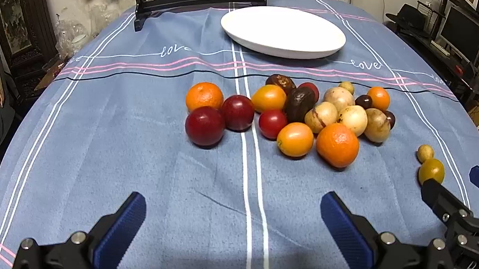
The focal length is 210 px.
The width across the small round glossy red fruit at pixel (204, 125) works out to 0.04 m.
The camera sees the orange fruit at pixel (337, 144) at a depth of 0.18 m.
